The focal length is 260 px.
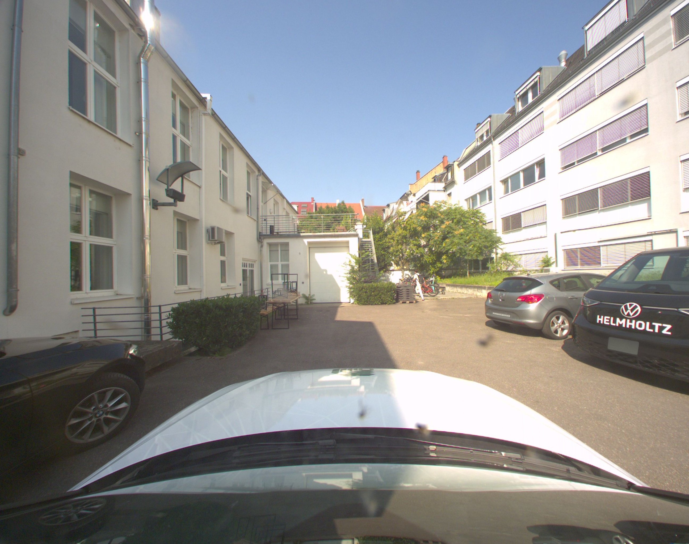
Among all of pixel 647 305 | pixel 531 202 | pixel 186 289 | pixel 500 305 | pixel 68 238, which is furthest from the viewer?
pixel 531 202

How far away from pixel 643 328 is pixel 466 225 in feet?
59.0

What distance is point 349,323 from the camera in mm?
7993

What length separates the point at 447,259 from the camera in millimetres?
20973

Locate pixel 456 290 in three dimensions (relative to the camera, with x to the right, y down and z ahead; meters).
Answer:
(7.44, 1.36, 17.99)

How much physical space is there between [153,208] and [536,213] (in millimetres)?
21264

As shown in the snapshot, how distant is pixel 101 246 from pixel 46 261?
2.02 m

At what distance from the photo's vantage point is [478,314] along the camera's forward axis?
9.49 meters

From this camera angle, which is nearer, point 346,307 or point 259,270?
point 346,307

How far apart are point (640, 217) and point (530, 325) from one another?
12091mm

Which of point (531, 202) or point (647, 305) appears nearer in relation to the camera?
point (647, 305)

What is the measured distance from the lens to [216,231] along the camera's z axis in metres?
9.36

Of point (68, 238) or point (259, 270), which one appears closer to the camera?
point (68, 238)

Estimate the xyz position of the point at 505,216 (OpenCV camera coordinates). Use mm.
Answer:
(12547, -4262, 20737)

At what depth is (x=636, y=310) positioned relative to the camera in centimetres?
351

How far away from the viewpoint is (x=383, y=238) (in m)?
26.1

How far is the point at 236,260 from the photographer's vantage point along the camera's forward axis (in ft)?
39.2

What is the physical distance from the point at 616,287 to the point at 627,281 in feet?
0.90

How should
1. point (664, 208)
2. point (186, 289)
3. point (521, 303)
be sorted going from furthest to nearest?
1. point (664, 208)
2. point (186, 289)
3. point (521, 303)

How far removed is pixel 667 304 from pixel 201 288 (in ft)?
35.4

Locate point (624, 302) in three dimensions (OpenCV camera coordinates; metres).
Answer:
(3.89, 0.45, 3.64)

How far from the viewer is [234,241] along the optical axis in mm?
11828

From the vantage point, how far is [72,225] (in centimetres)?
483
